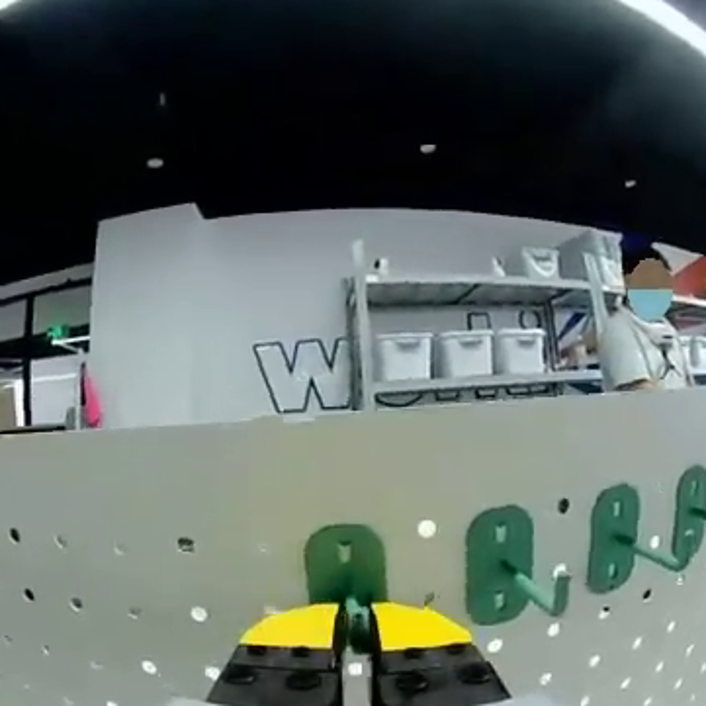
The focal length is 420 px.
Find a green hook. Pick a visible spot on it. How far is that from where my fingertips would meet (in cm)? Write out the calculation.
Where the fingertips would meet: pixel (341, 567), depth ≈ 12.4 cm
Green hook: pixel (347, 566), depth ≈ 12.3 cm
Ahead = object depth − fingertip depth = 12.3 − 12.4 = -0.1 cm
Right of the fingertips ≈ 0.2 cm
Down from the fingertips ≈ -0.1 cm
Total distance = √(ahead² + right² + down²) = √((-0.1)² + 0.2² + (-0.1)²) = 0.2 cm
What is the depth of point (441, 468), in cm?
12.7
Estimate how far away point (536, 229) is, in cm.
285.3
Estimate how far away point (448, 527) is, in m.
0.127
